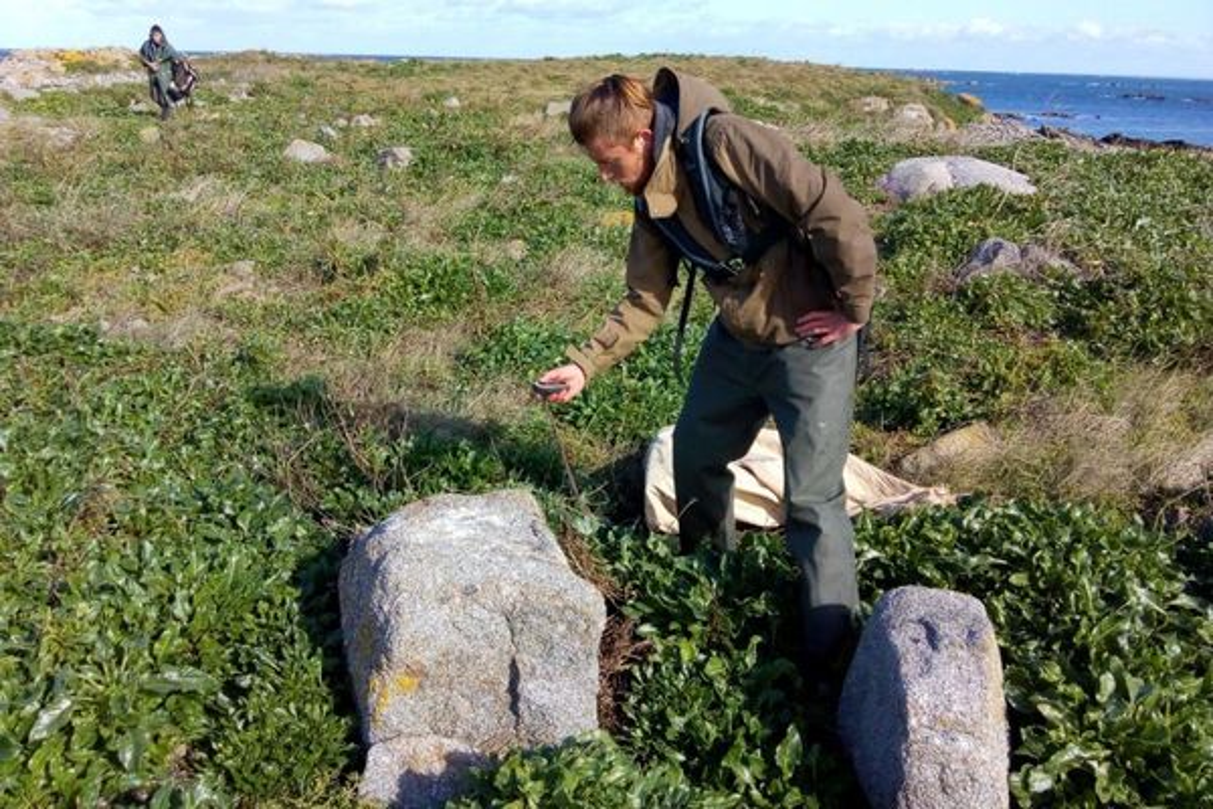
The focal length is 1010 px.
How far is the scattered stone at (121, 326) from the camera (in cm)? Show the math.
Endpoints: (99, 327), (151, 327)
Physical span ≈ 37.2 cm
Span in pixels = 151 - 99 = 52 px
Distance from the camera = focal length × physical span / span in pixels = 1010 × 37.2 / 52 = 722.5 cm
